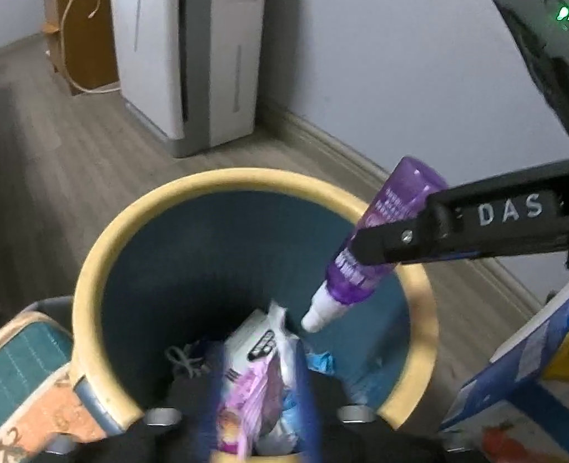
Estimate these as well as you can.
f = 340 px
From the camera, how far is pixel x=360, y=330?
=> 32.8 cm
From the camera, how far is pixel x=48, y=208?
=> 60.7 cm
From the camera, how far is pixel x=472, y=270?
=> 59.9 cm
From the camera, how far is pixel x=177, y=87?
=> 65.1 cm
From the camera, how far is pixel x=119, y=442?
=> 6.4 cm
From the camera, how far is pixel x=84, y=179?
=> 68.6 cm
